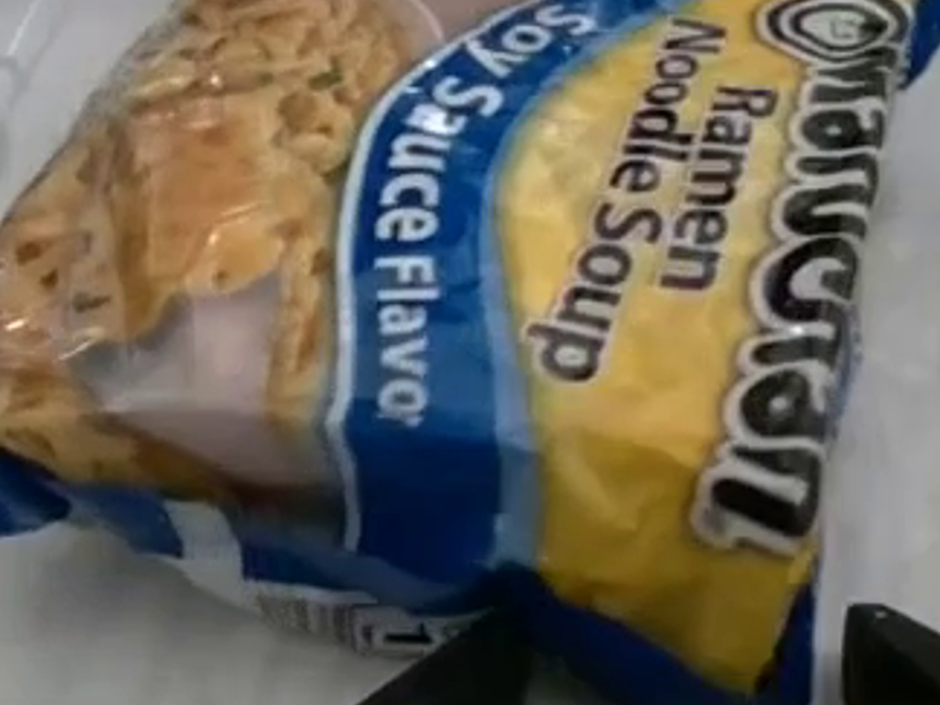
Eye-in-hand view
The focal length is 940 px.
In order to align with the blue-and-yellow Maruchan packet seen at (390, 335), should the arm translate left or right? Left
